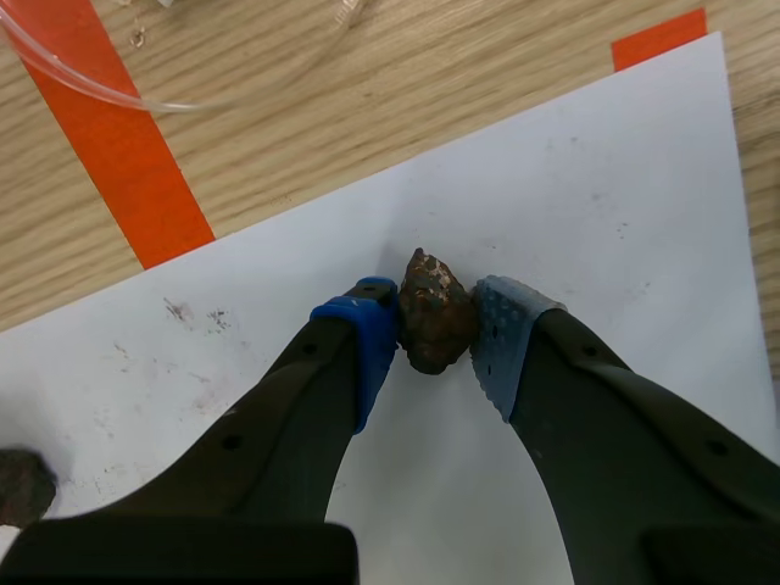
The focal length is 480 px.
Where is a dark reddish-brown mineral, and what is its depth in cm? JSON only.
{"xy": [440, 326], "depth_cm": 12.1}
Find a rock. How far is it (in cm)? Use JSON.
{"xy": [28, 484], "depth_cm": 12.8}
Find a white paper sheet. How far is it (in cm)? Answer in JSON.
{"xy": [600, 198], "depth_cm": 11.0}
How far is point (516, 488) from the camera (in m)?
0.138
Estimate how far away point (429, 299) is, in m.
0.119
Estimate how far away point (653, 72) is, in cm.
10.1
